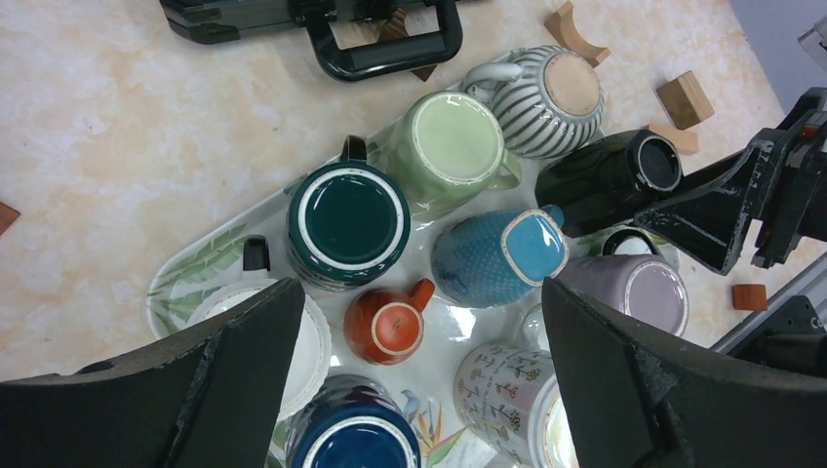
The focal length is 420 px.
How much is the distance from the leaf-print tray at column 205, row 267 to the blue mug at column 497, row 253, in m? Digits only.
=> 0.223
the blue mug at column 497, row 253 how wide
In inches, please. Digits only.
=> 2.8
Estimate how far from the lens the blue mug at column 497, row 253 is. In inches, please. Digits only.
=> 11.6
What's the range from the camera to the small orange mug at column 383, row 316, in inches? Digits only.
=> 12.0
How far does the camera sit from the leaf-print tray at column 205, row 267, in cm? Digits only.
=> 32.5
